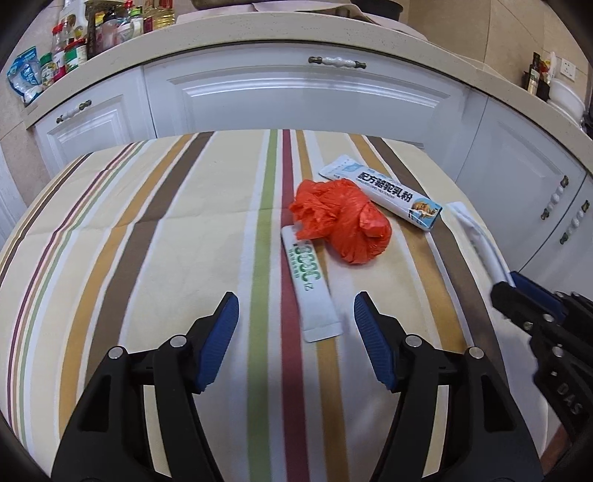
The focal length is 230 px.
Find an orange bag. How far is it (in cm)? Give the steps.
Pixel: (336, 211)
Edges: (295, 196), (389, 240)
Apparent size = √((389 - 295)² + (240 - 196)²) = 104 px
Actual size ≈ 7.3 cm
Distance from the camera = focal length × actual size / apparent size = 230 × 7.3 / 104 = 16.1 cm
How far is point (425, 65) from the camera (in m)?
0.343
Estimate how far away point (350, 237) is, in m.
0.147
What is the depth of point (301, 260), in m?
0.158
